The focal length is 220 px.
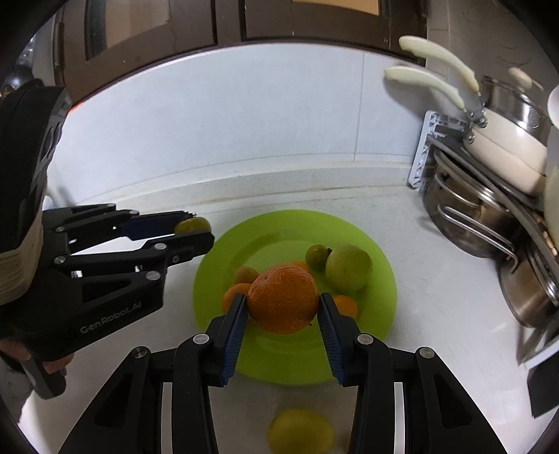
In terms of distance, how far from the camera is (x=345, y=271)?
0.661 feet

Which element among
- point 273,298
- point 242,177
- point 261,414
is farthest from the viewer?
point 242,177

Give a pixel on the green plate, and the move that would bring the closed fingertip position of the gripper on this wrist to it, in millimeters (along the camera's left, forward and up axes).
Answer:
[380,275], offset (-109, 94, -4)

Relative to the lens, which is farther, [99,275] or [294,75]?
[294,75]

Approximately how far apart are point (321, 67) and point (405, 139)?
0.21 meters

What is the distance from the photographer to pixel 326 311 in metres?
0.10

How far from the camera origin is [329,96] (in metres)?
0.27

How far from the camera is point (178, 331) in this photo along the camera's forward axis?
0.658ft

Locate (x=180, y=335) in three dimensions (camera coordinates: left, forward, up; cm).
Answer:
(11.1, 19.8, -10.4)

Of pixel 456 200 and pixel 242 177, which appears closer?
pixel 456 200

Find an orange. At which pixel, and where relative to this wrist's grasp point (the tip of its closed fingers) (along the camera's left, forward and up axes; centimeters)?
(284, 297), offset (0.0, -2.5, 0.8)

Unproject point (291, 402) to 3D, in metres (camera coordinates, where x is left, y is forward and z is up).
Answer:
(-0.007, 0.152, -0.146)

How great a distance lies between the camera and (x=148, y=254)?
0.10m

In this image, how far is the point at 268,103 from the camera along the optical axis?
10.54 inches

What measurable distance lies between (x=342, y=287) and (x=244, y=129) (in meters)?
0.26

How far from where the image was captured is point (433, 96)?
0.839 ft

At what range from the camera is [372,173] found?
1.178 ft

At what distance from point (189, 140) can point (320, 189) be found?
0.784ft

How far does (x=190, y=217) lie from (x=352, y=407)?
8.74 inches
